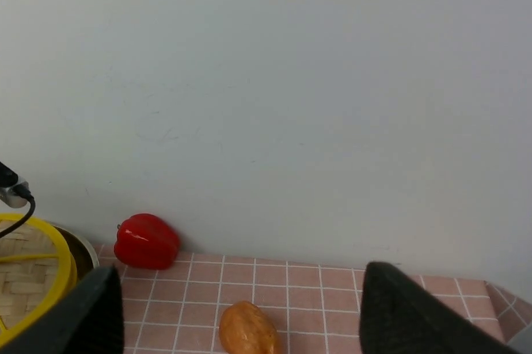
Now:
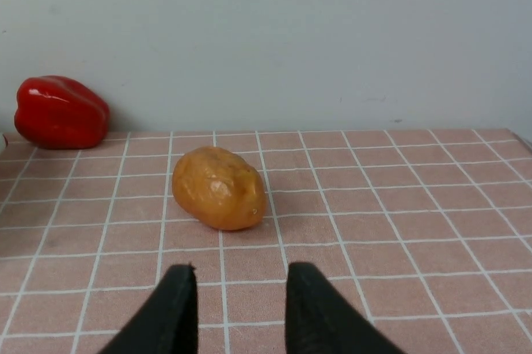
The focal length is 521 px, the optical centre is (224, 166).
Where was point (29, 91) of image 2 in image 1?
[125, 231]
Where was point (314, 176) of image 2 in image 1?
[323, 319]
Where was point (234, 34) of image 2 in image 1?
[273, 198]
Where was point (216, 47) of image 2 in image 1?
[259, 205]
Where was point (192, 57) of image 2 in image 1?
[242, 210]
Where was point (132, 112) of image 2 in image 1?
[195, 239]
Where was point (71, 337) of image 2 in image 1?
out of view
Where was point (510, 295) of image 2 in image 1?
out of view
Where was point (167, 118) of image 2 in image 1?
[221, 245]
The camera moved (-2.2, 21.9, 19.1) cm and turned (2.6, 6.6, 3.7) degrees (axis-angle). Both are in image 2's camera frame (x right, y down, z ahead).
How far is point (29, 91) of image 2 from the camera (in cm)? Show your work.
In image 1: (125, 231)
Lens distortion: small
With the camera's turn undone = (125, 231) rotated by (-2.6, -6.6, -3.7) degrees = (66, 266)
Parallax in y = 266 − 91 = 175 px
Pixels from centre = 266 − 166 = 100 px
Depth = (focal length × move down − pixels from centre × move ahead) ÷ parallax = (521 × 21.9 − 100 × 19.1) ÷ 175 = (11409.9 − 1910) ÷ 175 = 9499.9 ÷ 175 = 54.3 cm
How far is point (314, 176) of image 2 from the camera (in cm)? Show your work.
In image 1: (323, 319)
Lens distortion: small
With the camera's turn undone = (323, 319) rotated by (-2.6, -6.6, -3.7) degrees = (273, 338)
Parallax in y = 338 − 176 = 162 px
Pixels from centre = 338 − 166 = 172 px
Depth = (focal length × move down − pixels from centre × move ahead) ÷ parallax = (521 × 21.9 − 172 × 19.1) ÷ 162 = (11409.9 − 3285.2) ÷ 162 = 8124.7 ÷ 162 = 50.2 cm
